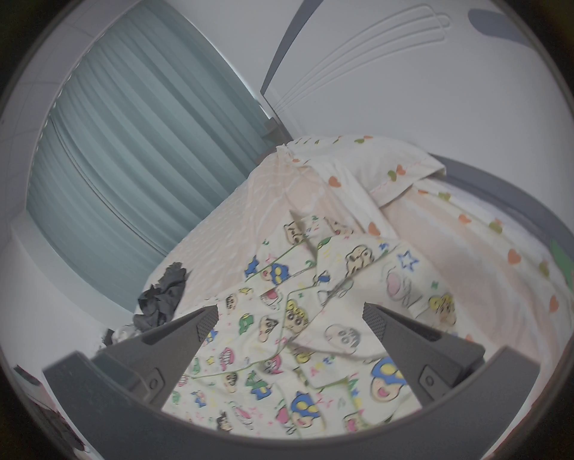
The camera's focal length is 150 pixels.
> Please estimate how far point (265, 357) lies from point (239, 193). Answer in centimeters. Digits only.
91.6
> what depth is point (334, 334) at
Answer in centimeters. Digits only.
16.9
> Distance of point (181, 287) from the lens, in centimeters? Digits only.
54.3
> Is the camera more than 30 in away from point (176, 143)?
Yep
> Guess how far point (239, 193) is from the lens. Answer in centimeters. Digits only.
95.6
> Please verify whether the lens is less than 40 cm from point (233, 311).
Yep
